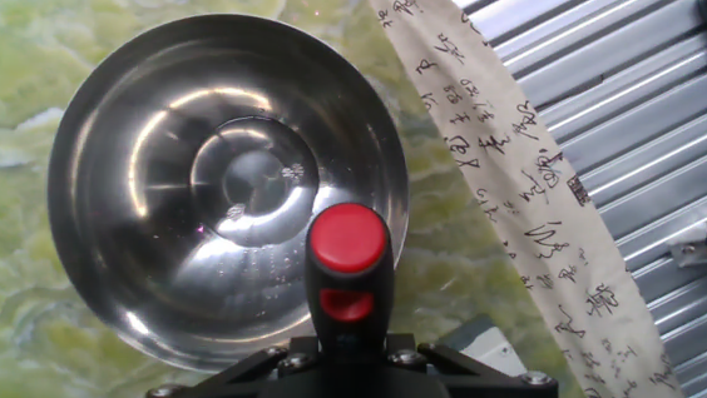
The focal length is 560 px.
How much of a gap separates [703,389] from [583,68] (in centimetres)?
37.5

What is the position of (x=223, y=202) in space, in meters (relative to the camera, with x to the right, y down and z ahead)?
(-0.127, 0.003, 0.556)

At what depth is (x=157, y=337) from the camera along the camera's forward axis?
0.471 meters

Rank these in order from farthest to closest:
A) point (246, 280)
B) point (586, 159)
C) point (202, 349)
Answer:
point (586, 159) → point (246, 280) → point (202, 349)

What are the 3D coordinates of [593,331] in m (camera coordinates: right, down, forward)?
(0.248, 0.136, 0.586)

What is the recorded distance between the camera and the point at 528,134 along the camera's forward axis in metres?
0.566

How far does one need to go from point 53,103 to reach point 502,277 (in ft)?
1.569

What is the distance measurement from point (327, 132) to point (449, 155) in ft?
0.450

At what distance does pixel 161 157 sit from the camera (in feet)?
1.643

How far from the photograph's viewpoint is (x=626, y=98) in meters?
0.570

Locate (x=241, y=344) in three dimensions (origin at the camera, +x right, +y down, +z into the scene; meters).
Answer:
(-0.094, 0.122, 0.479)

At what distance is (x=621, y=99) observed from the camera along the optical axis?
57.0 centimetres

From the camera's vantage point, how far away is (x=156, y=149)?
49.4 cm

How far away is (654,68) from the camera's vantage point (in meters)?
0.567

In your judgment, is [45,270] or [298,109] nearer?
[298,109]

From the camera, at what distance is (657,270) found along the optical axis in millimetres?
596

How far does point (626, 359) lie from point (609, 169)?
203mm

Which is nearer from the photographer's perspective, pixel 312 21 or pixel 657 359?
pixel 312 21

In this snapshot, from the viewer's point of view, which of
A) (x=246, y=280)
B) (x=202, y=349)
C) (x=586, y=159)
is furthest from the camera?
(x=586, y=159)

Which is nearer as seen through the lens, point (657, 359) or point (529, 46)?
point (529, 46)

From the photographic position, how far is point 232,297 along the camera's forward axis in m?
0.525

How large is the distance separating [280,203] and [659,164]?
0.390m

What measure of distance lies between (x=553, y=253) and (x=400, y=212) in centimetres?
19.5
